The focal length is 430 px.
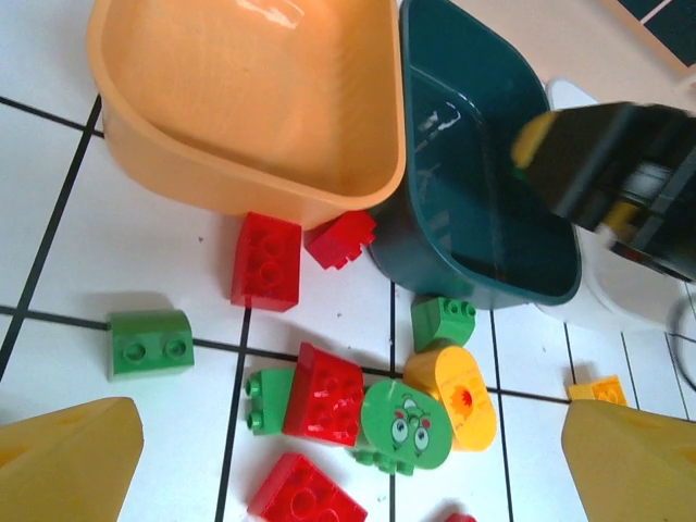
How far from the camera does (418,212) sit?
23.9cm

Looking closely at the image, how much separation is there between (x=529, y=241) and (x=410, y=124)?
0.523 feet

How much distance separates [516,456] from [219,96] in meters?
0.320

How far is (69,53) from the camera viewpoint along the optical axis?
9.11 inches

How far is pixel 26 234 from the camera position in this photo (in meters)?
0.193

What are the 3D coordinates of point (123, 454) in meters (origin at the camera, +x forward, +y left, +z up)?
(0.088, 0.046, -0.039)

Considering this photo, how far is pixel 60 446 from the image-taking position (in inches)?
2.74

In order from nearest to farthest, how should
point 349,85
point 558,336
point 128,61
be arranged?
point 128,61 < point 349,85 < point 558,336

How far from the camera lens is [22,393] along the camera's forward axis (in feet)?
0.571

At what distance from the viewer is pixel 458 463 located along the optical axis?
0.914 ft

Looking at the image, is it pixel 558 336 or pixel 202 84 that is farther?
pixel 558 336

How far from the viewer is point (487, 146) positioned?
41.2 centimetres

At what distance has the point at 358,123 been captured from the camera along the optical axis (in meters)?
0.295

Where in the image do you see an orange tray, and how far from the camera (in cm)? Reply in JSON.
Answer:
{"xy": [240, 98], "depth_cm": 28.0}

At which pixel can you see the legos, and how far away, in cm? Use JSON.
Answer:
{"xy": [327, 395], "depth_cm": 20.7}

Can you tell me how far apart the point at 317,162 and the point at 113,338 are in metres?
0.175

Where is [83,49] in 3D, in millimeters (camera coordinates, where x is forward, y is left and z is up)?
(236, 146, 119)

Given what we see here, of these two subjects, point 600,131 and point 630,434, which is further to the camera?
point 600,131

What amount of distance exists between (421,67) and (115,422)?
15.22 inches
